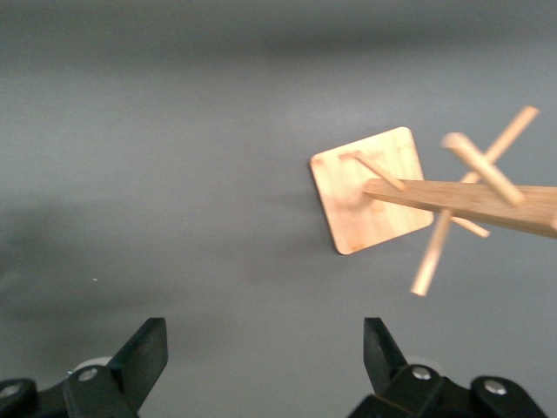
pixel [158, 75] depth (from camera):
48 centimeters
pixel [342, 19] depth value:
50 centimeters
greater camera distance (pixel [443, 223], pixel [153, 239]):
pixel [153, 239]
